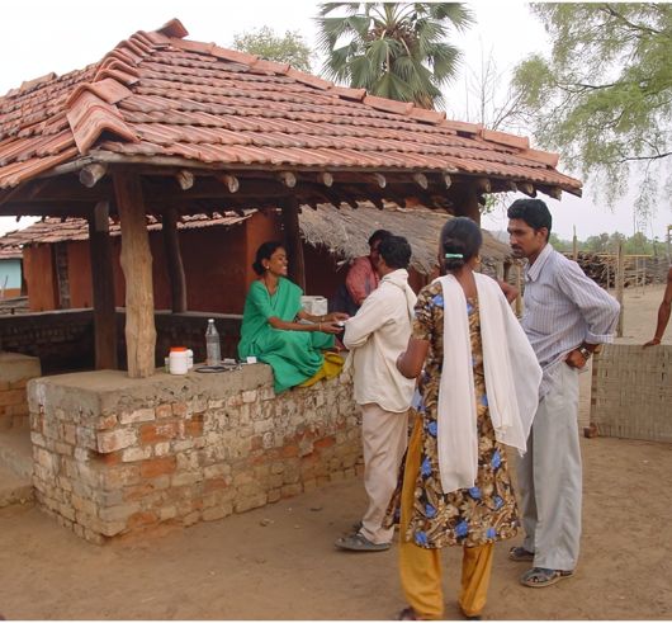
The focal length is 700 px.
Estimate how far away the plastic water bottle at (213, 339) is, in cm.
502.0
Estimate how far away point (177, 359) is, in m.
4.70
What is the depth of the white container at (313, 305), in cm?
570.3
